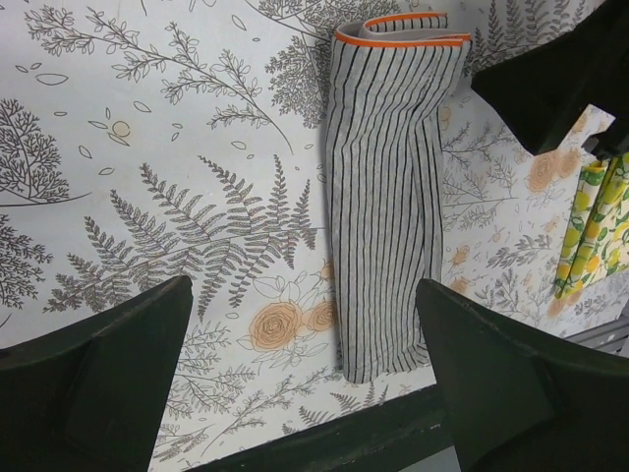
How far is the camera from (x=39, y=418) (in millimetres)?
66

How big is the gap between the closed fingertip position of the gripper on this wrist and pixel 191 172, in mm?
96

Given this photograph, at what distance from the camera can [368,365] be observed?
0.319 metres

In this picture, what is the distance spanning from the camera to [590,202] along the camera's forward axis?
40.1 cm

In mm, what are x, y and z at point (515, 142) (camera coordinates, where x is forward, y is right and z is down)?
(324, 177, -83)

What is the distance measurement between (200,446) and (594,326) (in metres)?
0.601

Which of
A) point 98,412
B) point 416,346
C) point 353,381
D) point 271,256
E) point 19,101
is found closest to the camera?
point 98,412

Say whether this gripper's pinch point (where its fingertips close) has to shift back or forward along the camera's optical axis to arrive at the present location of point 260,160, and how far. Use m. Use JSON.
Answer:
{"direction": "forward", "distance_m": 0.070}

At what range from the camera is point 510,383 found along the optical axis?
82 mm

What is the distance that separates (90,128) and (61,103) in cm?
1.4

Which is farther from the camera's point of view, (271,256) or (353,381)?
(353,381)

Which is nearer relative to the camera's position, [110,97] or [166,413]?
[110,97]

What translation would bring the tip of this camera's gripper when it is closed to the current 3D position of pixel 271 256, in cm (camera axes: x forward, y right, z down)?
(9.9, -2.1, -0.7)

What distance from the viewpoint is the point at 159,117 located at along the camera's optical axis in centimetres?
18.6

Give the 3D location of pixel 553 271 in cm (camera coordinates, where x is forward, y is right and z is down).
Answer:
(45.0, 29.1, 3.8)

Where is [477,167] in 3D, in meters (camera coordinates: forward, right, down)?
(0.313, 0.139, -0.059)

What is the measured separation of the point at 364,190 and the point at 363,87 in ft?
0.212

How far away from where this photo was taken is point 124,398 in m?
0.096

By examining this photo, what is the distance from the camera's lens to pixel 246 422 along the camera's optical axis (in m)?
0.293

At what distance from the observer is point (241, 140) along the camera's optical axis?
209 millimetres

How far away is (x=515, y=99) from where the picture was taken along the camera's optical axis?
0.787 feet

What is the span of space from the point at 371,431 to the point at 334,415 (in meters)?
0.067

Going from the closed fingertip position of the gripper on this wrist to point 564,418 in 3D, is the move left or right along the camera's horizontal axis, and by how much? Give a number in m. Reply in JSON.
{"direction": "right", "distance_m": 0.045}

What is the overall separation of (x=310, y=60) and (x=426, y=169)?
109 mm

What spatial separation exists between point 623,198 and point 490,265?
0.666ft

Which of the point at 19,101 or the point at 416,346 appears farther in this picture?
the point at 416,346

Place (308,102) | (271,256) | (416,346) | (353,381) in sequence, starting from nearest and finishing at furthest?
1. (308,102)
2. (271,256)
3. (353,381)
4. (416,346)
